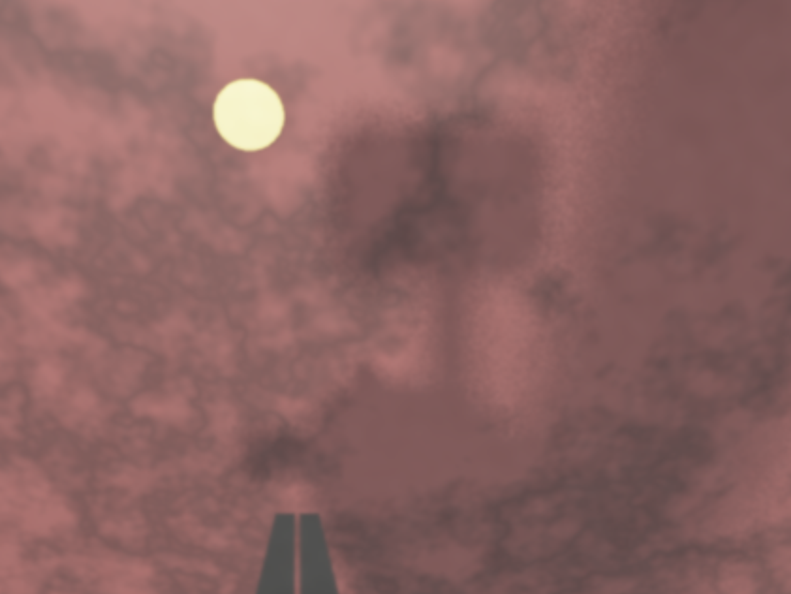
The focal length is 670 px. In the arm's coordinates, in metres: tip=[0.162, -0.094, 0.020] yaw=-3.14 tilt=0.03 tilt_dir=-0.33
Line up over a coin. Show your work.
Coin: pixel (248, 113)
Going straight down, the gripper lands at: (308, 240)
Gap right in the picture: about -0.017 m
Gap up in the picture: about 0.038 m
Picture right, in the arm's axes = (cos(yaw), sin(yaw)) = (cos(-3.14), sin(-3.14)) = (-1.000, -0.002)
Picture up, in the arm's axes = (-sin(yaw), cos(yaw)) = (0.002, -1.000)
Move = gap right * picture right + gap up * picture up = -0.017 * (-1.000, -0.002) + 0.038 * (0.002, -1.000) = (0.017, -0.038) m
Goal = tip + move = (0.162, -0.094) + (0.017, -0.038) = (0.179, -0.132) m
Distance to move = sqrt(0.017^2 + (-0.038)^2) = 0.042 m
Lined up before moving (within 0.02 m)? 0.042 >= 0.02, so no
